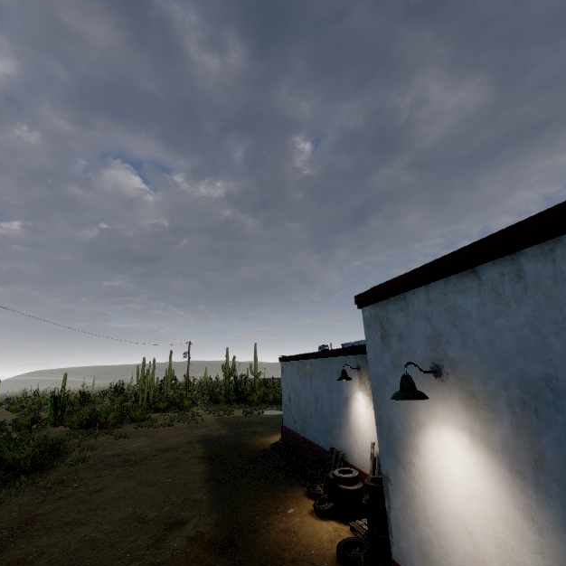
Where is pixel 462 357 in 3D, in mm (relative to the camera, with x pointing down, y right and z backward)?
(924, 2211, -3552)

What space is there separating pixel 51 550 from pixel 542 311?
34.8ft

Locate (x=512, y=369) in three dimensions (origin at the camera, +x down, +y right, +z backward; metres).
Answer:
(0.90, 2.38, -3.00)

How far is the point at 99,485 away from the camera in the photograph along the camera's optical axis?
10705mm

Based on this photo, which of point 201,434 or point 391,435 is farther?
point 201,434

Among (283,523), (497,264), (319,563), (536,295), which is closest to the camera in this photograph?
(536,295)

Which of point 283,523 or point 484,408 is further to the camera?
point 283,523

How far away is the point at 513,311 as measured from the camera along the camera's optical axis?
9.87 feet

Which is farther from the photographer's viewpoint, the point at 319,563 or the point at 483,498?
the point at 319,563

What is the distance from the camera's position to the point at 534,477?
2.76 m

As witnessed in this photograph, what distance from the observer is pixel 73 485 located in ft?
37.1

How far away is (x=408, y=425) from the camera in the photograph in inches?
172

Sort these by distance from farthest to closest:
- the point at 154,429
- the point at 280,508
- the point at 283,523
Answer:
the point at 154,429
the point at 280,508
the point at 283,523

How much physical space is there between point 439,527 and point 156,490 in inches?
372

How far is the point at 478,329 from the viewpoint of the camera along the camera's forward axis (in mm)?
3365

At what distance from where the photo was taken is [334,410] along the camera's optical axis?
9884 mm

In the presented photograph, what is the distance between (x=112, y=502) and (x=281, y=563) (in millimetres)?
6317

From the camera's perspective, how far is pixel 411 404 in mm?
4328

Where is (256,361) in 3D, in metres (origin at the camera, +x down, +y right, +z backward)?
(16.12, -5.44, -59.39)

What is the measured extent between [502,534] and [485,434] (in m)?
0.96

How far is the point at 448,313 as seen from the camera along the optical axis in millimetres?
3779

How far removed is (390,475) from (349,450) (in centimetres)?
466

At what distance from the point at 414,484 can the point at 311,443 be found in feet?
27.1
